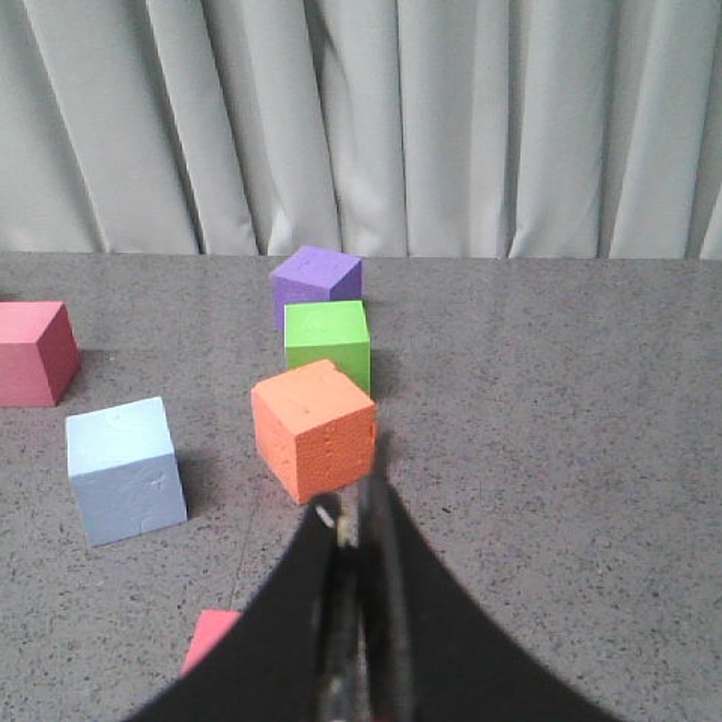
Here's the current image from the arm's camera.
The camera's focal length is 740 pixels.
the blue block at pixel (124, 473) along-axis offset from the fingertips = 28cm.
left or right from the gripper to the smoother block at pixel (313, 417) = Left.
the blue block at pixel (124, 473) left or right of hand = Left.
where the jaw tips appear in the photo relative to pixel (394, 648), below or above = Above.
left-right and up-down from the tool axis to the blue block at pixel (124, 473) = Left: 13cm and down: 15cm.
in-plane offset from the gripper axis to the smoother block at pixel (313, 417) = Left: 2cm and down: 13cm.
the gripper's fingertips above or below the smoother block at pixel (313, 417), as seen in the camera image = Below.
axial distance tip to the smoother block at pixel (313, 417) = 32cm.
